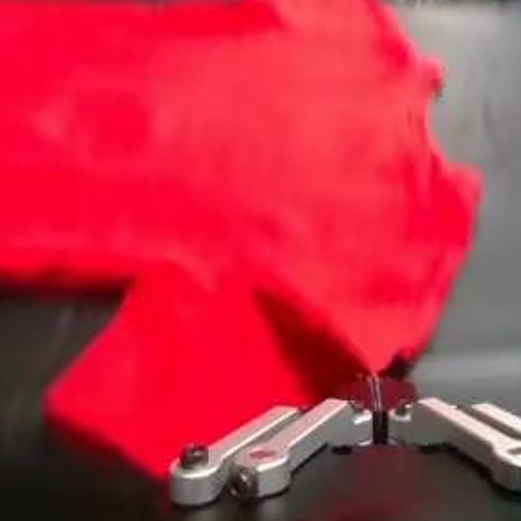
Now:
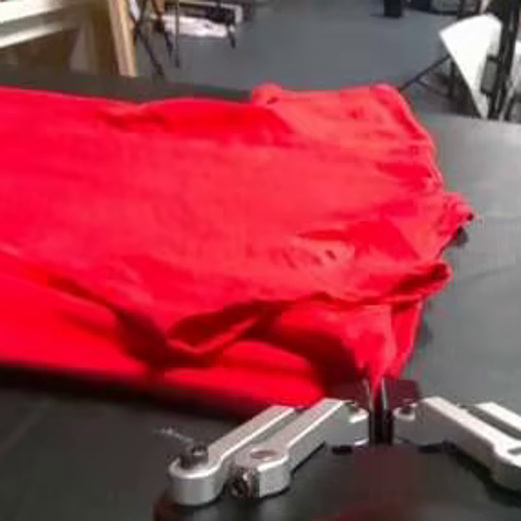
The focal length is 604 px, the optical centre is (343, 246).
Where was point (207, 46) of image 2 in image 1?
out of view
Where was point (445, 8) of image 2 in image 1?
out of view
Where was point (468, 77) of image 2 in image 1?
out of view
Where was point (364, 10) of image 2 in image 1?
out of view
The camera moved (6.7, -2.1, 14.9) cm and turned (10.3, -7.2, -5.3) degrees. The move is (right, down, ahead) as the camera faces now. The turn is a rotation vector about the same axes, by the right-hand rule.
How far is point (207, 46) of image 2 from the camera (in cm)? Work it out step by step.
In image 1: out of view, so can't triangulate
Estimated depth ≈ 416.8 cm
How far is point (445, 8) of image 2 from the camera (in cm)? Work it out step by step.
In image 1: out of view, so can't triangulate
Estimated depth ≈ 589.1 cm
